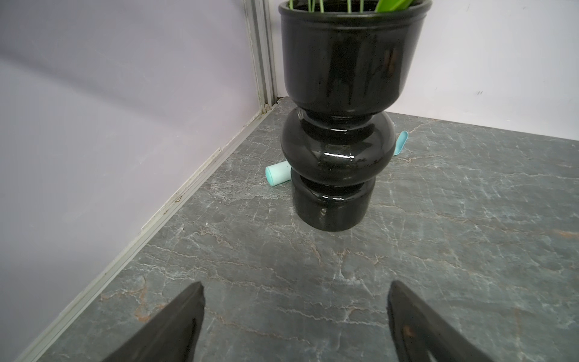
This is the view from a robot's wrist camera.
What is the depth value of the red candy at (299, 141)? I can't spot any red candy.
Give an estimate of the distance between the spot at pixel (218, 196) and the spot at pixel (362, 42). 22.8 cm.
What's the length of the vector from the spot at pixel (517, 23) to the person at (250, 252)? I can't answer that: there isn't a person in the photo.
